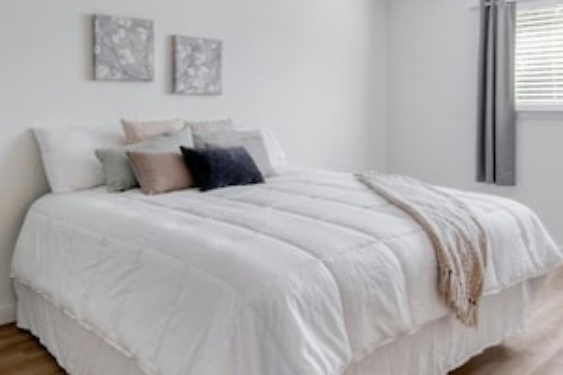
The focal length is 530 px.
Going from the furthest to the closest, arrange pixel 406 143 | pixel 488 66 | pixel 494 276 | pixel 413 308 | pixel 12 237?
pixel 406 143
pixel 488 66
pixel 12 237
pixel 494 276
pixel 413 308

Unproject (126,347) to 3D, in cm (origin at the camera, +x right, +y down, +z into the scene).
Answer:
(-55, 55, 197)

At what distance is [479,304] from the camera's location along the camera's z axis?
8.19 feet

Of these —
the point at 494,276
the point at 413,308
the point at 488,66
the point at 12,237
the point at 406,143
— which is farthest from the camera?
the point at 406,143

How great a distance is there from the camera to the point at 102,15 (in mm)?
3271

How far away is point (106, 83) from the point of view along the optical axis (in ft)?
11.1

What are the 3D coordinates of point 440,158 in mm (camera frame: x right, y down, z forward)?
(1524, -306, 5150)

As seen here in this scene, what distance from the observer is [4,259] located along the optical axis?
3.10 m

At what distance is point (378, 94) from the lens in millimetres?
5475

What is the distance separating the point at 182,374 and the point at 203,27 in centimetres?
281

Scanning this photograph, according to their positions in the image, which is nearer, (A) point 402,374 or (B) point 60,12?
(A) point 402,374

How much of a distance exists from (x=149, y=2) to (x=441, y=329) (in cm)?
271

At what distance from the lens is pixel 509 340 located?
299 centimetres

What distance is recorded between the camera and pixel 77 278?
2356 millimetres

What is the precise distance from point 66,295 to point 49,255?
0.32 metres

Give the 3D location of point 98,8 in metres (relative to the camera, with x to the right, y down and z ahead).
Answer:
(-1.18, -1.16, 3.27)

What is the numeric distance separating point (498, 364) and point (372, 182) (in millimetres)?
1038

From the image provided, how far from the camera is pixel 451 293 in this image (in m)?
2.15

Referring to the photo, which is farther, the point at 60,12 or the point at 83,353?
the point at 60,12

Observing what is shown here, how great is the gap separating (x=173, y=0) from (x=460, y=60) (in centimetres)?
275

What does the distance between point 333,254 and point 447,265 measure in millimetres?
538

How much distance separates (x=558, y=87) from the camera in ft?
14.2
